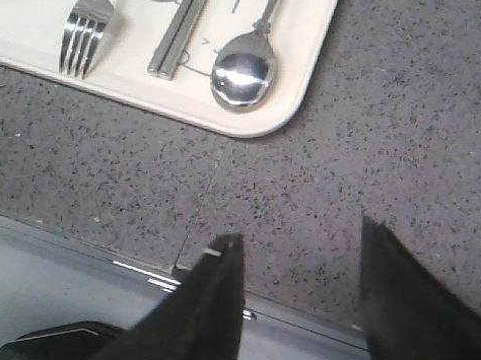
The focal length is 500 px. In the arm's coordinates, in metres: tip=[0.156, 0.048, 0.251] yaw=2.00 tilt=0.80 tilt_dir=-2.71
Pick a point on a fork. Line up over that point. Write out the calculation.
Fork: pixel (87, 21)
Where the gripper would land: (311, 322)
Gap right in the picture ≈ -0.127 m
Gap up in the picture ≈ 0.169 m
Picture right, in the arm's axes = (cos(yaw), sin(yaw)) = (cos(2.00), sin(2.00)) = (-0.416, 0.909)
Picture up, in the arm's axes = (-sin(yaw), cos(yaw)) = (-0.909, -0.416)
Move = gap right × picture right + gap up × picture up = -0.127 × (-0.416, 0.909) + 0.169 × (-0.909, -0.416) = (-0.101, -0.186) m
New position = tip + move = (0.156, 0.048) + (-0.101, -0.186) = (0.055, -0.138) m
Distance to move = √((-0.101)² + (-0.186)²) = 0.212 m
Lined up before the move (within 0.02 m)? 0.212 ≥ 0.02, so no
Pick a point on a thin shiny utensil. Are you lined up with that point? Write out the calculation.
Thin shiny utensil: pixel (163, 63)
Where the gripper would land: (311, 322)
Gap right in the picture ≈ -0.084 m
Gap up in the picture ≈ 0.147 m
Picture right, in the arm's axes = (cos(yaw), sin(yaw)) = (cos(2.00), sin(2.00)) = (-0.416, 0.909)
Picture up, in the arm's axes = (-sin(yaw), cos(yaw)) = (-0.909, -0.416)
Move = gap right × picture right + gap up × picture up = -0.084 × (-0.416, 0.909) + 0.147 × (-0.909, -0.416) = (-0.099, -0.138) m
New position = tip + move = (0.156, 0.048) + (-0.099, -0.138) = (0.057, -0.090) m
Distance to move = √((-0.099)² + (-0.138)²) = 0.170 m
Lined up (within 0.02 m)? 0.170 ≥ 0.02, so no
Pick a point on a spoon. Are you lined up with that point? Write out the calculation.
Spoon: pixel (245, 68)
Where the gripper would land: (311, 322)
Gap right in the picture ≈ -0.034 m
Gap up in the picture ≈ 0.139 m
Picture right, in the arm's axes = (cos(yaw), sin(yaw)) = (cos(2.00), sin(2.00)) = (-0.416, 0.909)
Picture up, in the arm's axes = (-sin(yaw), cos(yaw)) = (-0.909, -0.416)
Move = gap right × picture right + gap up × picture up = -0.034 × (-0.416, 0.909) + 0.139 × (-0.909, -0.416) = (-0.112, -0.089) m
New position = tip + move = (0.156, 0.048) + (-0.112, -0.089) = (0.044, -0.041) m
Distance to move = √((-0.112)² + (-0.089)²) = 0.143 m
Lined up (within 0.02 m)? 0.143 ≥ 0.02, so no
